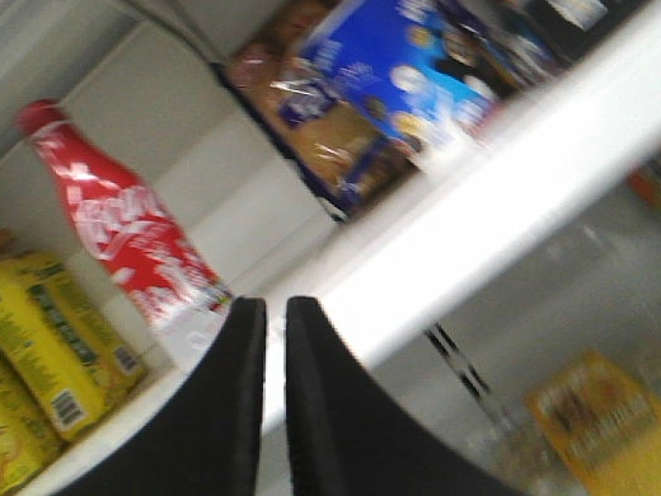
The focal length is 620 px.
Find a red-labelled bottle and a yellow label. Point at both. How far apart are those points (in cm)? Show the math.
Red-labelled bottle: at (122, 221), depth ≈ 36.3 cm
Yellow label: at (610, 429), depth ≈ 41.8 cm
Gap across the image ≈ 34.0 cm
Depth gap = 41.8 − 36.3 = 5.5 cm
Distance = √(gap across the image² + depth gap²) = √(34.0² + 5.5²) = 34.4 cm
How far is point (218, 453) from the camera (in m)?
0.068
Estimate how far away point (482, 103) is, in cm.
38.5
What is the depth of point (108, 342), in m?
0.656
